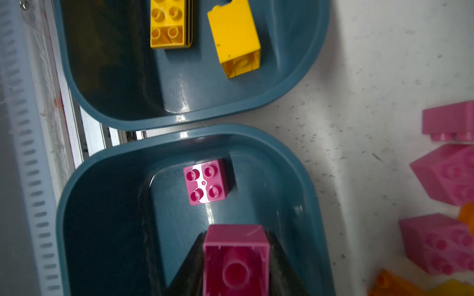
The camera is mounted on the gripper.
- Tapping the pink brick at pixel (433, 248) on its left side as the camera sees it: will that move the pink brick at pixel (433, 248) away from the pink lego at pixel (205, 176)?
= yes
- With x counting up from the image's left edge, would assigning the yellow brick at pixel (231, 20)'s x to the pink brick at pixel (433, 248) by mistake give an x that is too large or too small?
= too small
